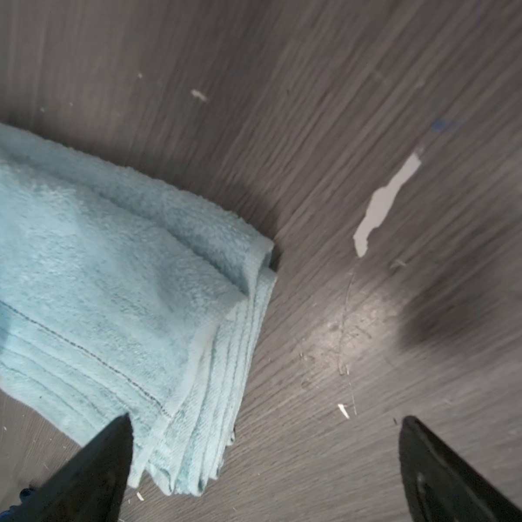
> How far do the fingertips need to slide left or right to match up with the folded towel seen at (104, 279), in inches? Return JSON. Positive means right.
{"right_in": -2.8}
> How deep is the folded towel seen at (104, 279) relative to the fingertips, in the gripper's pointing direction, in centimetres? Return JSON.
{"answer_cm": 4.6}
